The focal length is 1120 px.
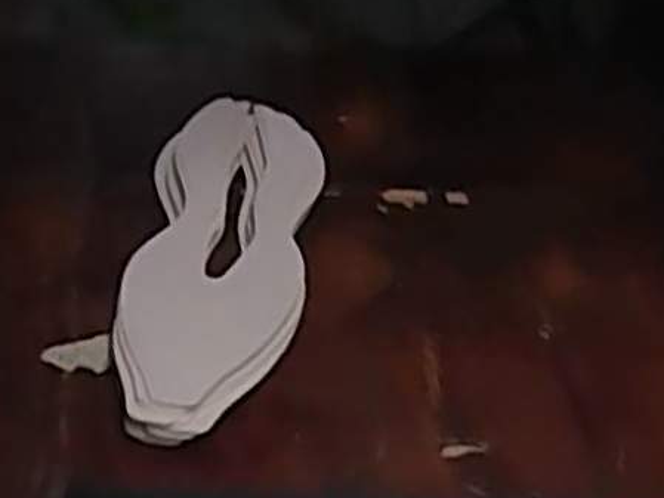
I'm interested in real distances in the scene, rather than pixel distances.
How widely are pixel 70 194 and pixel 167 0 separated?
0.576 metres

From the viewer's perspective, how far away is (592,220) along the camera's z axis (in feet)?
2.460

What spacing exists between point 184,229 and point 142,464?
156 millimetres

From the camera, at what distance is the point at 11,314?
61.5cm

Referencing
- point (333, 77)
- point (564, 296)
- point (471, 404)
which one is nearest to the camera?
point (471, 404)

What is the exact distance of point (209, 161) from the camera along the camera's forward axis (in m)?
0.726

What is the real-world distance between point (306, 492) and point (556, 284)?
0.228 m

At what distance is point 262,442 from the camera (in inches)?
22.48

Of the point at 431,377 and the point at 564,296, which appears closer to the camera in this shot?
the point at 431,377

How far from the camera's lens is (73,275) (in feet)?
2.148

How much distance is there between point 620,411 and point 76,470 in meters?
0.290

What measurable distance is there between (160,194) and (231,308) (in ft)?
0.375

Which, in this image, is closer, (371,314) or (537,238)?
(371,314)

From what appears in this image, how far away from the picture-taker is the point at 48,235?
2.196 ft

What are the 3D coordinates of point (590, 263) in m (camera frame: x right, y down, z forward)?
(0.159, 0.009, 0.713)

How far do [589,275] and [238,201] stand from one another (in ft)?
0.740

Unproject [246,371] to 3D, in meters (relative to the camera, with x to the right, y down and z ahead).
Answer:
(-0.046, 0.065, 0.589)

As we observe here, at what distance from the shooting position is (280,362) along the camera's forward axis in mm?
604

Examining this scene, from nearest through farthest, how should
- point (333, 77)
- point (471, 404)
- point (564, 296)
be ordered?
point (471, 404), point (564, 296), point (333, 77)

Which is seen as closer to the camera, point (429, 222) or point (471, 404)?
point (471, 404)

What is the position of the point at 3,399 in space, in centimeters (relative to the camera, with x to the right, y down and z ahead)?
(-17.2, 7.9, 57.1)

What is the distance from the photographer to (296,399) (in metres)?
0.594

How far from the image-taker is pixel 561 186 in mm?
777
